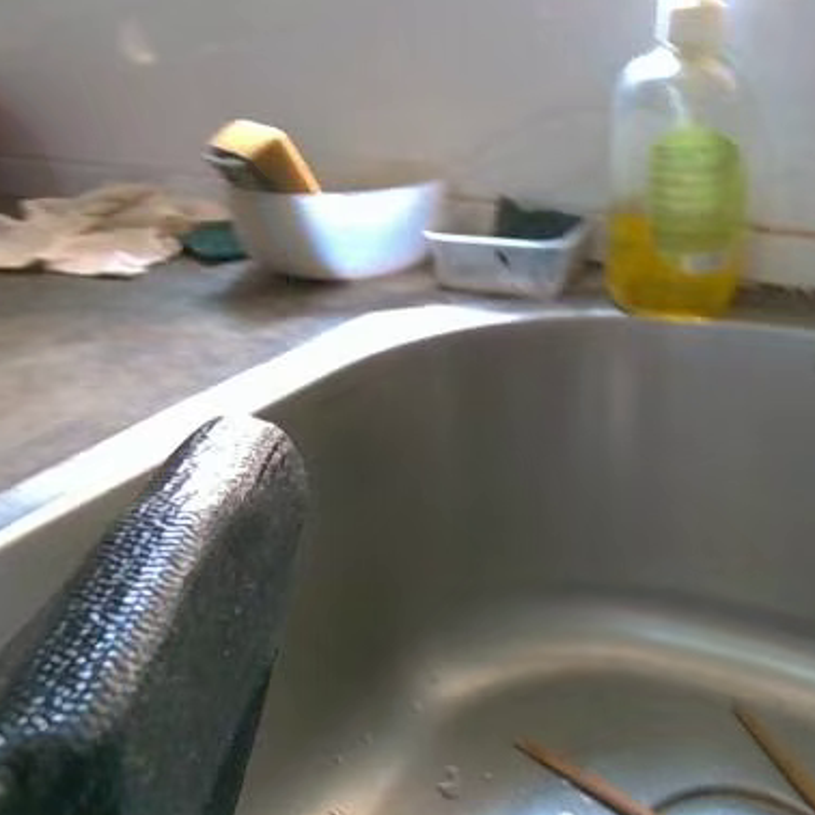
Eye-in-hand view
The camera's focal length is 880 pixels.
What's the overall length of the bowl at (356, 233)?
A: 3.6 cm B: 11.0 cm C: 19.1 cm D: 6.3 cm
-> B: 11.0 cm
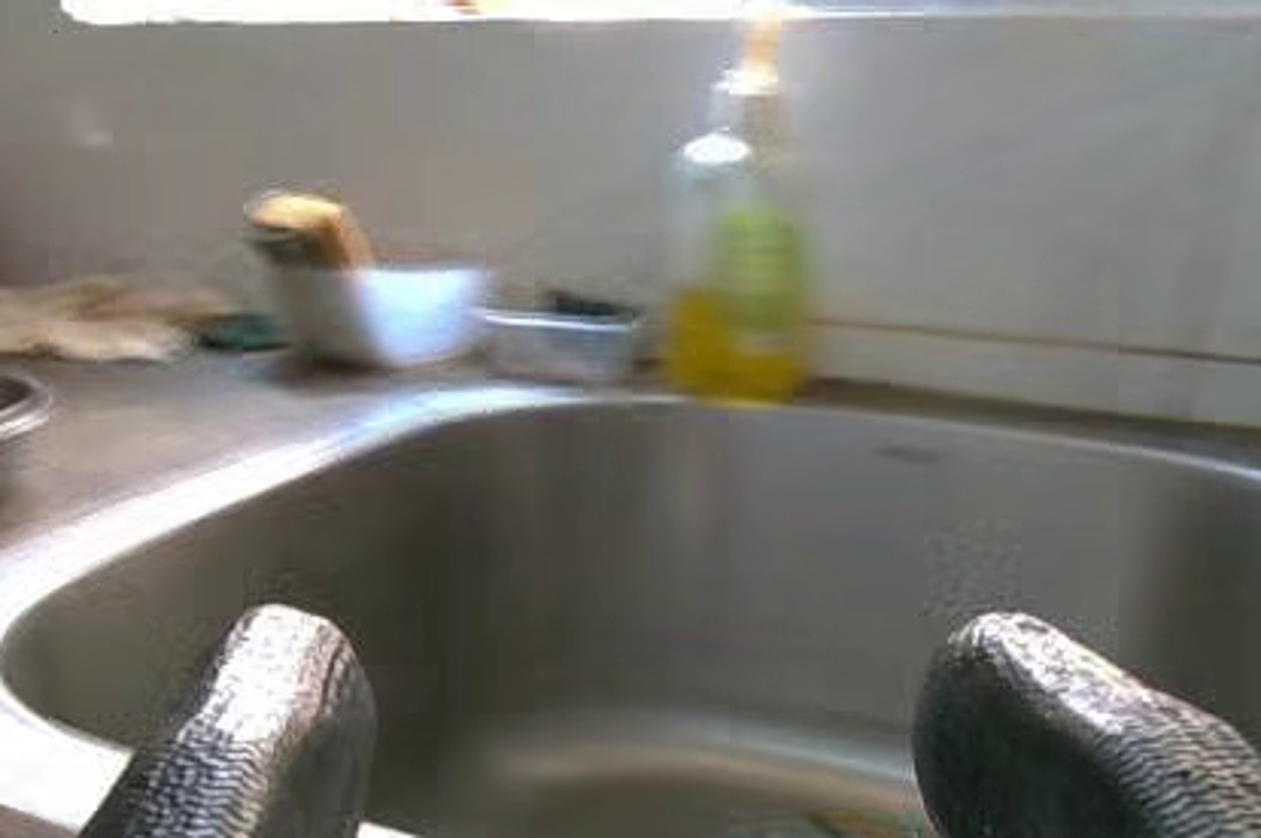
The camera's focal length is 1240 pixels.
What's the overall length of the soap bottle at (739, 311)?
A: 16.2 cm B: 26.1 cm
-> A: 16.2 cm
